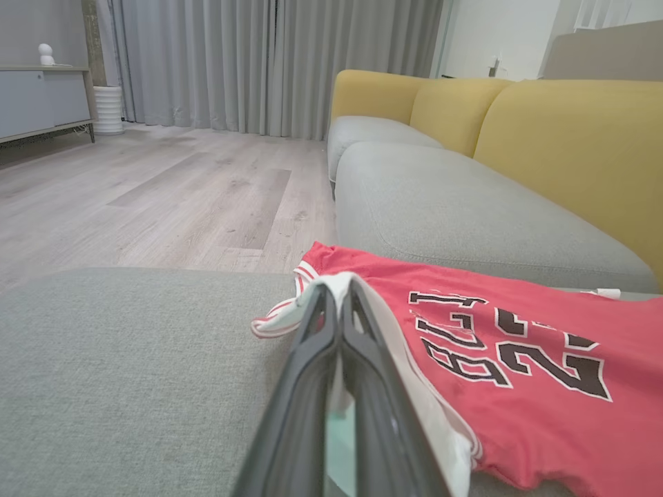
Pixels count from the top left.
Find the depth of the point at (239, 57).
10.6 ft
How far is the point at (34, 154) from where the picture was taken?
6.7 ft
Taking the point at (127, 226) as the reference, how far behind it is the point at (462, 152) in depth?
1.1 ft
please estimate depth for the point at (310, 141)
11.1 ft
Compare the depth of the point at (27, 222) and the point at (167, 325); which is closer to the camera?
the point at (167, 325)
